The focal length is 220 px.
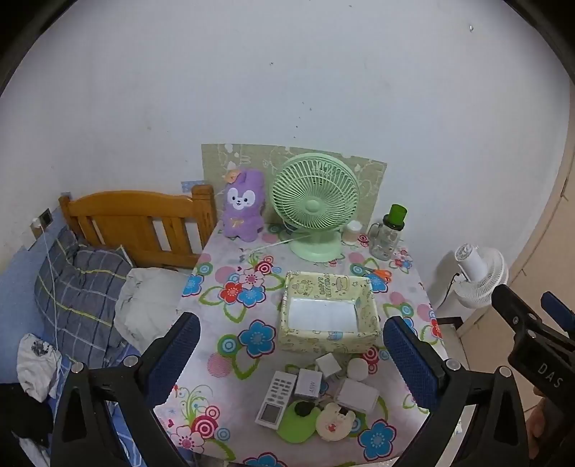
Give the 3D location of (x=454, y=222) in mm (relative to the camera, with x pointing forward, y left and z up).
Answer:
(747, -697, 122)

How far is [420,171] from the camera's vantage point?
0.63 metres

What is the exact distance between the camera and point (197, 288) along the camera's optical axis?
1.822ft

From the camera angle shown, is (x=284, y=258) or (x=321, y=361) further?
(x=284, y=258)

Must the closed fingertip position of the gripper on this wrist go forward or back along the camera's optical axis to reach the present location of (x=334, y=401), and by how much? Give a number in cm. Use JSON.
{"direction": "forward", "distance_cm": 21.9}

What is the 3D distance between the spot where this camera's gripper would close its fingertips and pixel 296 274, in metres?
0.37

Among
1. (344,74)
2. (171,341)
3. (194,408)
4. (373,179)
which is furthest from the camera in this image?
(373,179)

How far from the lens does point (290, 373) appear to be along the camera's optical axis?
412mm

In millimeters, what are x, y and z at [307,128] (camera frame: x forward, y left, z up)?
(576, -49, 362)

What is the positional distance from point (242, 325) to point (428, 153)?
0.77 meters

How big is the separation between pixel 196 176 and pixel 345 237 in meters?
0.56

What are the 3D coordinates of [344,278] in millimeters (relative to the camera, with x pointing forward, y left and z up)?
(502, -126, -65)

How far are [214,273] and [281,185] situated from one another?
30.9cm

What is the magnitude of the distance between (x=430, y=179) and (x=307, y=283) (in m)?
0.58

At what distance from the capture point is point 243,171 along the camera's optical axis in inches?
25.76

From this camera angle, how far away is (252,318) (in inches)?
19.96

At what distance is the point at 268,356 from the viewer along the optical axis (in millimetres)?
439

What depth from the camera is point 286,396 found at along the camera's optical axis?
1.155ft

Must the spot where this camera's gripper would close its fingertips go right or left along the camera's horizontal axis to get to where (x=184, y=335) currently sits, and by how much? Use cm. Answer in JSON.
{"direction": "left", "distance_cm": 4.9}

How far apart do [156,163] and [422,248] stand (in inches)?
44.20

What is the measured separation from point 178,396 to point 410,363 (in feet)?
1.50

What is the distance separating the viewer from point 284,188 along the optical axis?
497 mm

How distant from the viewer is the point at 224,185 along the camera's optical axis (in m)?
0.71

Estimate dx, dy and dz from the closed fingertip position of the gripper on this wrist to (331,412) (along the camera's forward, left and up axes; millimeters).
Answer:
(207, -80, -275)

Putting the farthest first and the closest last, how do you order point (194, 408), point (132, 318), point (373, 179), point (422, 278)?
point (422, 278) → point (373, 179) → point (132, 318) → point (194, 408)

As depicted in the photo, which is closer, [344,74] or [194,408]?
[194,408]

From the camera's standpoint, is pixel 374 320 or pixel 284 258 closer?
pixel 374 320
